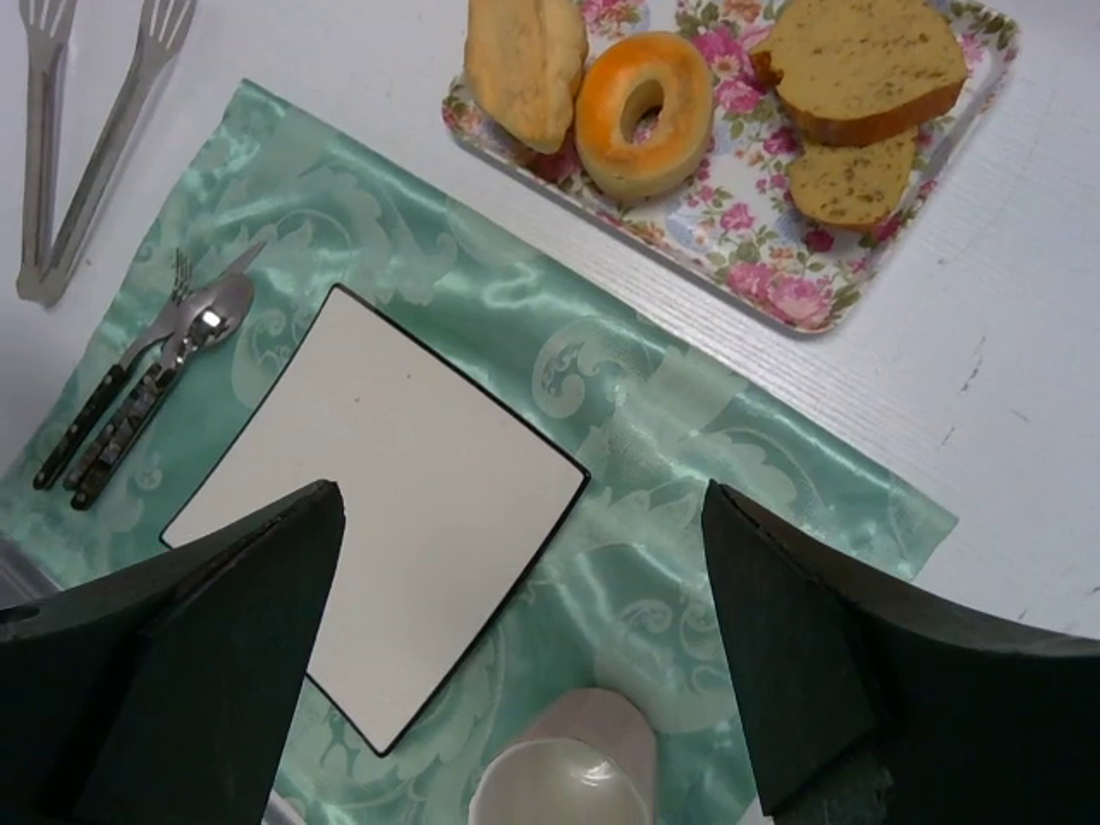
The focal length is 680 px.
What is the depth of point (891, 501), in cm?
37.2
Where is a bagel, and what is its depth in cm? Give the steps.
Position in the image: (640, 112)
Edge pixels: (643, 33), (643, 200)
Apparent span = 200 − 33 = 167 px
Physical span ≈ 9.6 cm
Distance = focal length × physical span ÷ apparent span = 680 × 9.6 ÷ 167 = 39.1 cm
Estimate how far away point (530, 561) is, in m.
0.403
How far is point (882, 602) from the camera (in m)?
0.084
